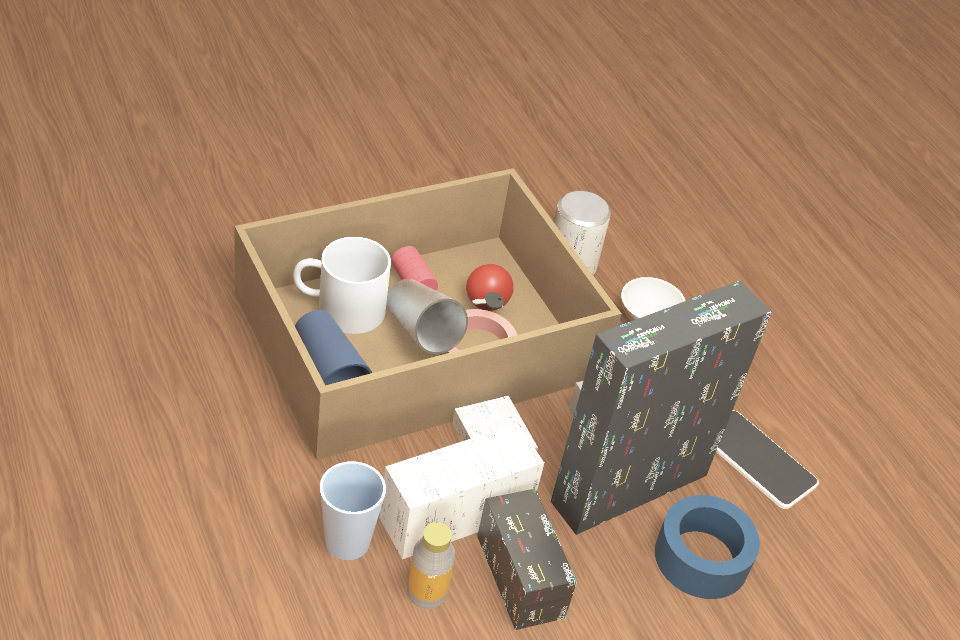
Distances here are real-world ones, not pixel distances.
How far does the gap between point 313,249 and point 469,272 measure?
22.6 cm

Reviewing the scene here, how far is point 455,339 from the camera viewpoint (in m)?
1.683

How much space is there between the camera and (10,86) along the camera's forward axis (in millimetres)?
2000

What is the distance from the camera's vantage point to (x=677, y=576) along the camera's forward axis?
1495 mm

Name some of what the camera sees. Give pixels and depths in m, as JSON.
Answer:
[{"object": "mug", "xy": [349, 297], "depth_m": 1.674}, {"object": "cup", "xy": [330, 348], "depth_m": 1.603}]

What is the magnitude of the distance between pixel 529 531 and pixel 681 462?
229 mm

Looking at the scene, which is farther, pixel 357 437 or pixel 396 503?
pixel 357 437

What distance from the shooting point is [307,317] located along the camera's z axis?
1647 mm

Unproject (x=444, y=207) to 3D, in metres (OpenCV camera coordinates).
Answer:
(-0.049, -0.154, 1.799)

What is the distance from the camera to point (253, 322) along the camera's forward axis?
1.692 meters

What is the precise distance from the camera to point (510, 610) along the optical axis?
144.3 cm

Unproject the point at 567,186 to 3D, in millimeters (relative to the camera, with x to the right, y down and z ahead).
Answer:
(133, -203, 2002)

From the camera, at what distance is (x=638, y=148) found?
6.870 feet

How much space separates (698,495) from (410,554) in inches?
13.58

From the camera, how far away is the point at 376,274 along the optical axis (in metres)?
1.747

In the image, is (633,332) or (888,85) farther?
(888,85)

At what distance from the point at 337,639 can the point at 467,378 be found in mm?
356

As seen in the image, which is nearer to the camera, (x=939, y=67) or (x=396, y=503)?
(x=396, y=503)
